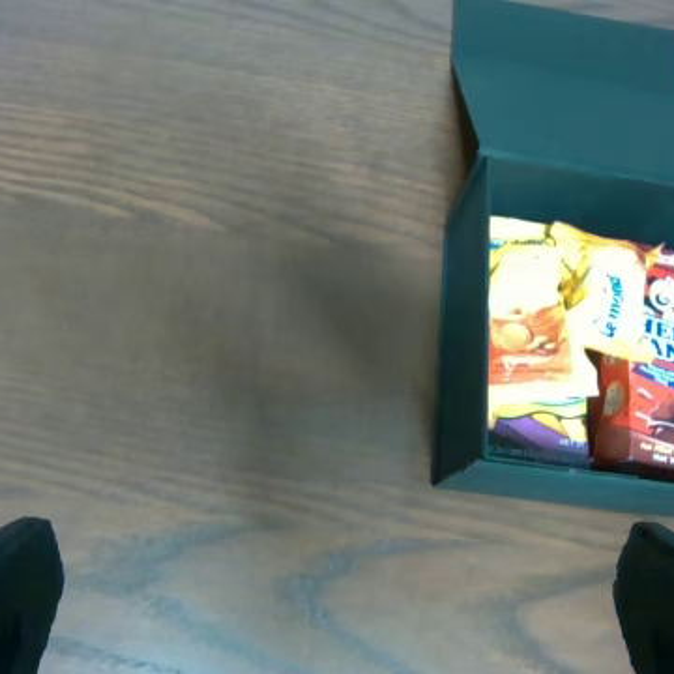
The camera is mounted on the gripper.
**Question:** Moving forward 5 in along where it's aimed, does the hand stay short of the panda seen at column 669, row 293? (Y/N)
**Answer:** Y

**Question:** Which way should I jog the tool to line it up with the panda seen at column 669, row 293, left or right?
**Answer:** Right

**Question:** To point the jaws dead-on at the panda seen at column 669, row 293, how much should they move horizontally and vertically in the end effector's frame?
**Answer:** 7.9 in right / 2.5 in down

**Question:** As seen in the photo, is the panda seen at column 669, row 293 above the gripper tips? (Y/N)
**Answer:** Y

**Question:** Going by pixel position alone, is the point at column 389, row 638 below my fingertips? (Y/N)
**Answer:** Y

